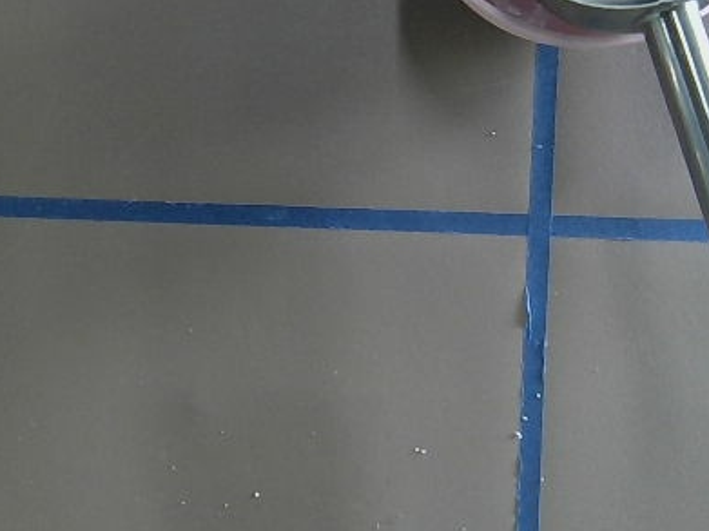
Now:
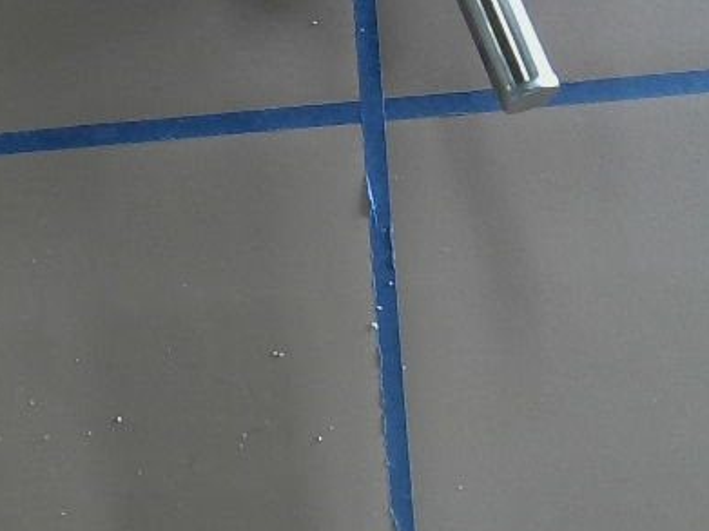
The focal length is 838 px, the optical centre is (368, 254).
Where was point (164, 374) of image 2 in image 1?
[305, 456]
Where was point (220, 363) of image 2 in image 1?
[362, 452]
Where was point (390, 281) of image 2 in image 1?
[538, 394]
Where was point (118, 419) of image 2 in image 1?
[256, 495]
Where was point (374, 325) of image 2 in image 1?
[517, 434]
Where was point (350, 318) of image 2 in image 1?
[495, 424]
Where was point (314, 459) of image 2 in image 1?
out of view
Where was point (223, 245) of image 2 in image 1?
[378, 338]
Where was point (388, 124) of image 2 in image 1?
[553, 240]
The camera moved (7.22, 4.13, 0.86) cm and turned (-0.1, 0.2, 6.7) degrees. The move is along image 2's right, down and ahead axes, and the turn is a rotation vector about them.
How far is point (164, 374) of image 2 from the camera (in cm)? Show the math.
Match in image 1: (305, 456)
Lens distortion: small
With the camera's turn undone = (305, 456) rotated by (0.1, -0.2, -6.7) degrees = (326, 461)
Shift in x = 326 − 164 = 162 px
Pixels from centre = 326 − 368 = -42 px
Depth = (focal length × move right − pixels from centre × move ahead) / shift = (838 × 7.22 − (-42) × 0.86) / 162 = (6050.36 − (-36.12)) / 162 = 6086.48 / 162 = 37.6 cm
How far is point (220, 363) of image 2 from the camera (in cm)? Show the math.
Match in image 1: (362, 452)
Lens distortion: small
With the camera's turn undone = (362, 452) rotated by (0.1, -0.2, -6.7) degrees = (382, 450)
Shift in x = 382 − 220 = 162 px
Pixels from centre = 382 − 368 = 14 px
Depth = (focal length × move right − pixels from centre × move ahead) / shift = (838 × 7.22 − 14 × 0.86) / 162 = (6050.36 − 12.04) / 162 = 6038.32 / 162 = 37.3 cm
